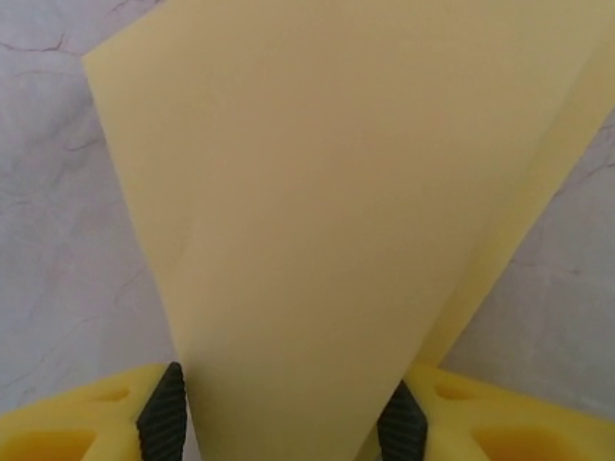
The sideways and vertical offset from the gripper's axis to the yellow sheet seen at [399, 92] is 20 mm to the right and 45 mm up.
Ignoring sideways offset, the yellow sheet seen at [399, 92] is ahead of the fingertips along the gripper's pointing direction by 21 mm.
